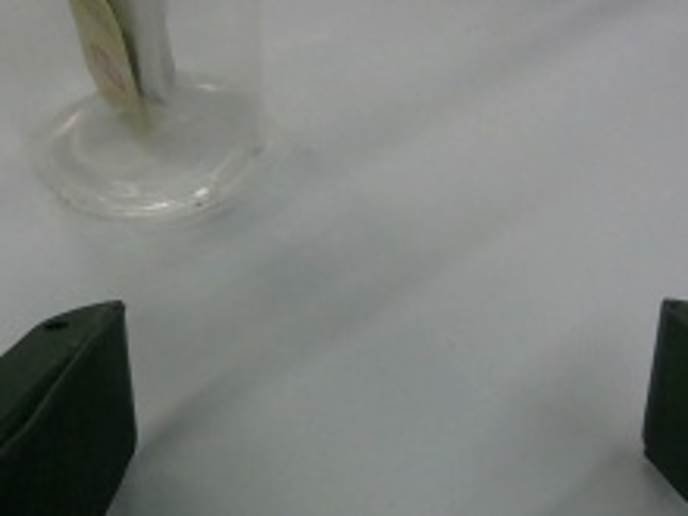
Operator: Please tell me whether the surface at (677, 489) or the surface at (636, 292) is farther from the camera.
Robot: surface at (636, 292)
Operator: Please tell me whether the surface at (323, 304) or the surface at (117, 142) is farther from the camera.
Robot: surface at (117, 142)
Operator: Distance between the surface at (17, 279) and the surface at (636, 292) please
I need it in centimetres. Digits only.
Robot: 12
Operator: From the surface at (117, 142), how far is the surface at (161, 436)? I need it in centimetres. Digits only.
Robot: 7
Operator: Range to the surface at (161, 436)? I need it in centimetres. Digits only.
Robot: 11
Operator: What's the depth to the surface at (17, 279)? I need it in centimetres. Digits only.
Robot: 13
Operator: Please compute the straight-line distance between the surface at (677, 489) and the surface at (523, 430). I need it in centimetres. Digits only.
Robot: 2
